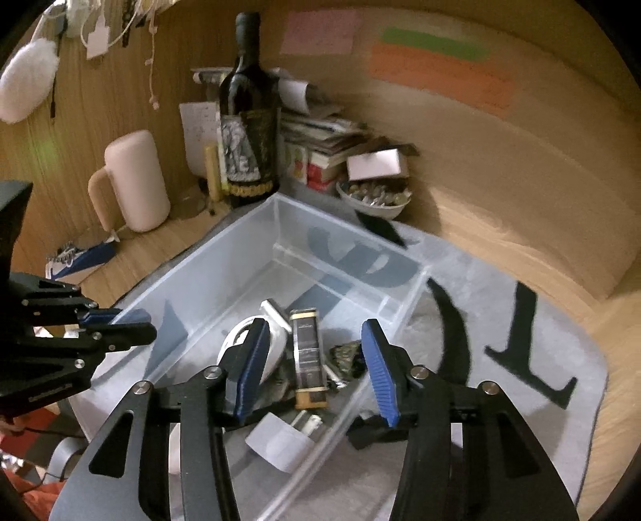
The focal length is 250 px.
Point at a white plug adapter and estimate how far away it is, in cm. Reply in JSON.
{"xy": [281, 441], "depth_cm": 12.4}
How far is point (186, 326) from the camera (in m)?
0.201
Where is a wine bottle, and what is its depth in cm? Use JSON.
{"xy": [246, 120], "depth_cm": 23.8}
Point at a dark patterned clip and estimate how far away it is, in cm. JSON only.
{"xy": [347, 357], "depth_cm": 17.8}
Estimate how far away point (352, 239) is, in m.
0.214
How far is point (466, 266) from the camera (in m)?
0.288
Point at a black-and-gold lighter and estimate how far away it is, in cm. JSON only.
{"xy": [307, 357], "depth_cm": 17.6}
